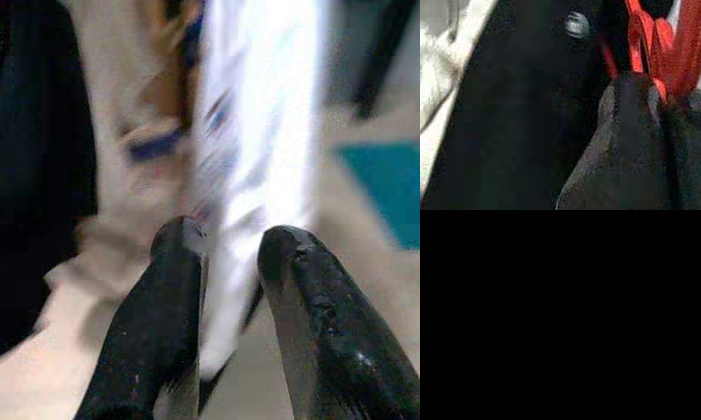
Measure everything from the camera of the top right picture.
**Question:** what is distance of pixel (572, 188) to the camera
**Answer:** 7.0 centimetres

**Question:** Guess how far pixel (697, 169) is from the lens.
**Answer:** 6.5 centimetres

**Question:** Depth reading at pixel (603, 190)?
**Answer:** 6.4 centimetres

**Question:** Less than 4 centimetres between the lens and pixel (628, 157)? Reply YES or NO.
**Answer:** NO

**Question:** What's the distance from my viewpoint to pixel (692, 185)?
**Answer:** 6.3 centimetres

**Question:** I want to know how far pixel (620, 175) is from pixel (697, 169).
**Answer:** 1.1 centimetres

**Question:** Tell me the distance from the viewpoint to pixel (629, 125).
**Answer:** 7.4 centimetres

